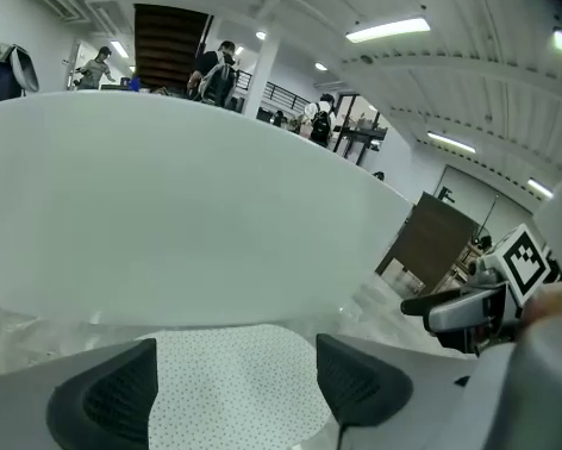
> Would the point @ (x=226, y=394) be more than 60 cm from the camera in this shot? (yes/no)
no
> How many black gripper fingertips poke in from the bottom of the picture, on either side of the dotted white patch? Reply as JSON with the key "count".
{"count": 2}
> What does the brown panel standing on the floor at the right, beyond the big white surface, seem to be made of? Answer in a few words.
Wood or wood-like board
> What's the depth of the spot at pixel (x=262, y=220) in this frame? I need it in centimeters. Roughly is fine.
about 38 cm
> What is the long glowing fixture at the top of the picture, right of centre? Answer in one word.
Light
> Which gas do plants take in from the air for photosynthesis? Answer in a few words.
Carbon dioxide
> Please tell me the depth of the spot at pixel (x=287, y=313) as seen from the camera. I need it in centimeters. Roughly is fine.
about 62 cm
